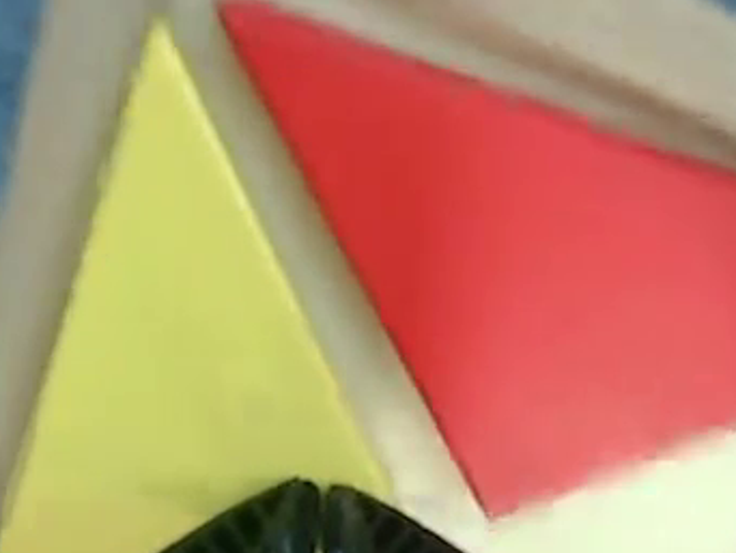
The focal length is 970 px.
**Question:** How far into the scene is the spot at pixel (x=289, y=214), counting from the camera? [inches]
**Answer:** 4.4 inches

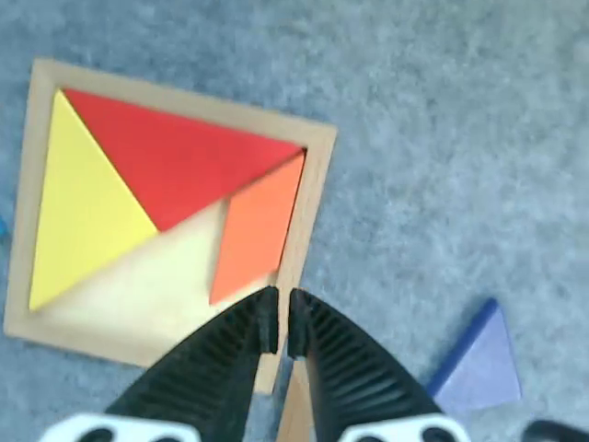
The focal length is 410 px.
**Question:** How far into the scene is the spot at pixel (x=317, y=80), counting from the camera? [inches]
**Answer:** 6.6 inches

